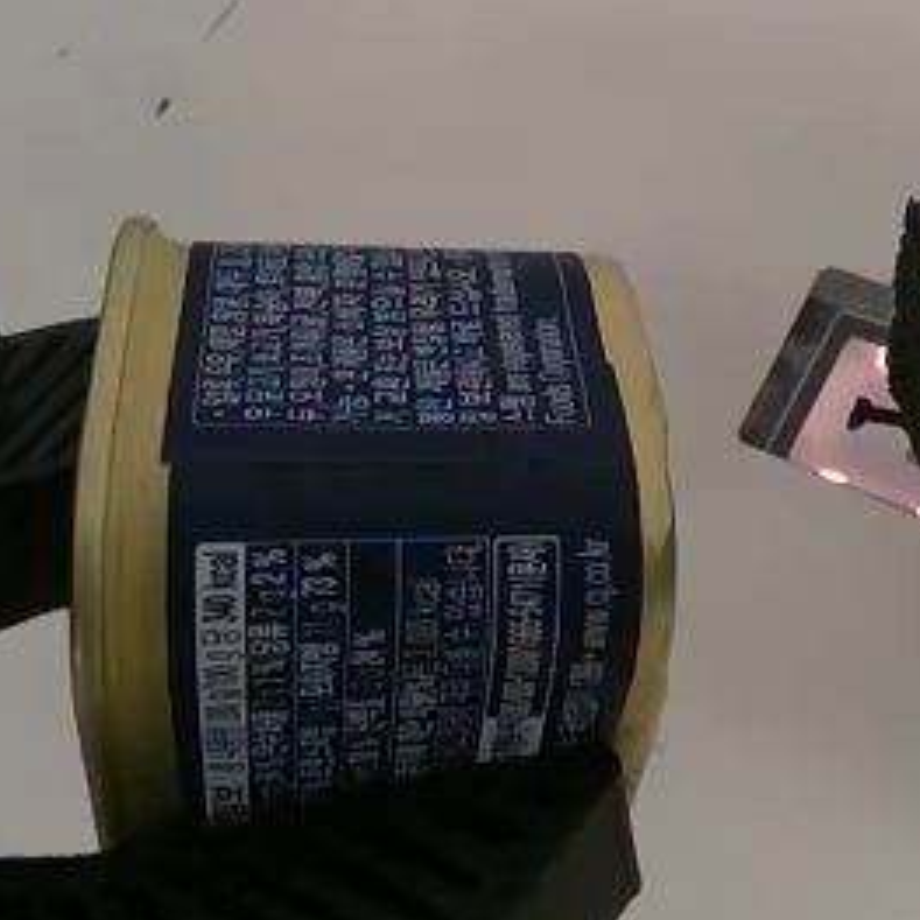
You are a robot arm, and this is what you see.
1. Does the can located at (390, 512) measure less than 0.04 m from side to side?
No
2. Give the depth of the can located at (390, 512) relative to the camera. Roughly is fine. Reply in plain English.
Approximately 0.12 m.
